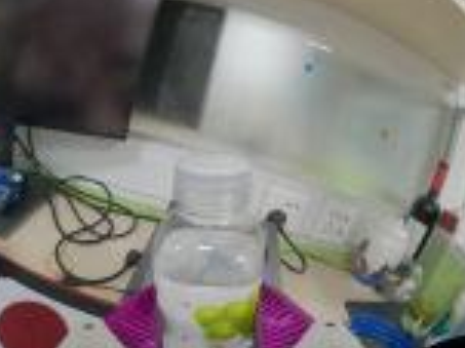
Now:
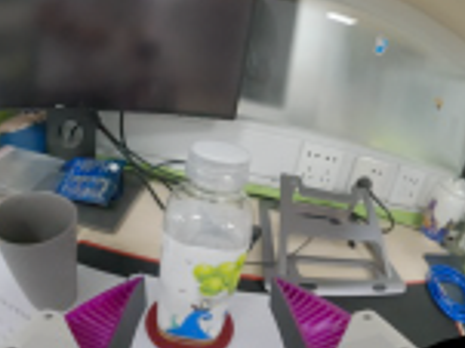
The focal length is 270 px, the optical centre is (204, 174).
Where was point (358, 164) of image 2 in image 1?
[270, 196]
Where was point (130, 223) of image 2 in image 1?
[23, 232]
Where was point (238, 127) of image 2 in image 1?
[137, 148]
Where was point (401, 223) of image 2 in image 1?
[329, 262]
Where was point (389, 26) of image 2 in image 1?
[328, 42]
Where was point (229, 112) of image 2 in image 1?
[120, 131]
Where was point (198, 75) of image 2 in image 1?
[92, 92]
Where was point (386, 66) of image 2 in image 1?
[319, 87]
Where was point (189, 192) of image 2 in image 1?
moved
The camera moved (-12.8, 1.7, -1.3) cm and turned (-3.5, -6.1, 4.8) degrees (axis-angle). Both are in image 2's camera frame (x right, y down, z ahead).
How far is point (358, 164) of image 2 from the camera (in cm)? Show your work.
Same point in image 1: (270, 196)
Lens distortion: too large to triangulate
Depth: about 46.1 cm
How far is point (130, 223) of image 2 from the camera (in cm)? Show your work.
Same point in image 1: (23, 232)
Lens distortion: too large to triangulate
Depth: about 39.3 cm
